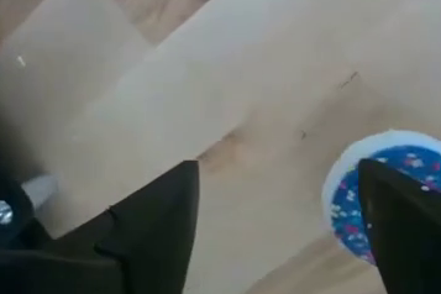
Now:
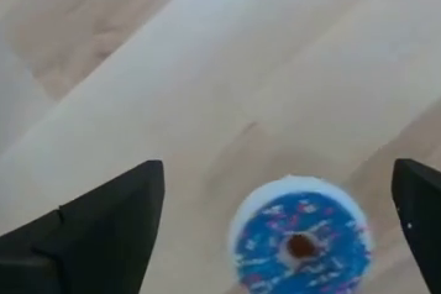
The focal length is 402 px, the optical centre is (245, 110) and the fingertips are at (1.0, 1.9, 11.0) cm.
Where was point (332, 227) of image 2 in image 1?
[440, 184]
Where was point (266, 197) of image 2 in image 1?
[368, 150]
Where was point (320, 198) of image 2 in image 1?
[427, 152]
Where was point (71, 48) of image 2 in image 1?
out of view
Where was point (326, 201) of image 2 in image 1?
[433, 156]
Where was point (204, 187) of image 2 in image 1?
[301, 136]
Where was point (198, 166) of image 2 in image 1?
[296, 114]
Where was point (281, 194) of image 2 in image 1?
[384, 147]
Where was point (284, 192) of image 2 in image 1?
[388, 145]
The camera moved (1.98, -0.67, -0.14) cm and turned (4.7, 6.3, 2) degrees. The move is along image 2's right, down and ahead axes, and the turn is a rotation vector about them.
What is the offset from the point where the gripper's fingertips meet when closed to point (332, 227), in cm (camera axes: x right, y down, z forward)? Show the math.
Same point in image 1: (440, 184)
Lens distortion: small
Corrected for the turn = (440, 184) rotated by (-4.7, -6.3, -2) degrees = (394, 209)
Shift in x = 394 - 332 = 62 px
Pixels from centre = 394 - 245 = 149 px
Depth = (focal length * move right - pixels from centre * move ahead) / shift = (402 * 1.98 - 149 * (-0.14)) / 62 = (795.96 - (-20.86)) / 62 = 816.82 / 62 = 13.2 cm
Right of the camera = (x - centre x) * depth / focal length = (332 - 245) * 13.2 / 402 = 2.9 cm
Down from the camera = (y - centre y) * depth / focal length = (227 - 110) * 13.2 / 402 = 3.8 cm
From the fingertips = (right, down, depth) - fingertips = (2.9, 3.8, 13.2) - (1.0, 1.9, 11.0) = (1.9, 1.9, 2.2) cm
Would closing now pinch that exact spot? no
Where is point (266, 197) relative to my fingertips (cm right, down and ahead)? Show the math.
Same point in image 1: (368, 150)
Lens distortion: small
Corrected for the turn = (368, 150) rotated by (-4.7, -6.3, -2) degrees = (324, 179)
Shift in x = 324 - 266 = 58 px
Pixels from centre = 324 - 245 = 79 px
Depth = (focal length * move right - pixels from centre * move ahead) / shift = (402 * 1.98 - 79 * (-0.14)) / 58 = (795.96 - (-11.06)) / 58 = 807.02 / 58 = 13.9 cm
Right of the camera = (x - centre x) * depth / focal length = (266 - 245) * 13.9 / 402 = 0.7 cm
Down from the camera = (y - centre y) * depth / focal length = (197 - 110) * 13.9 / 402 = 3.0 cm
From the fingertips = (right, down, depth) - fingertips = (0.7, 3.0, 13.9) - (1.0, 1.9, 11.0) = (-0.3, 1.1, 2.9) cm
Would closing now pinch that exact spot? no
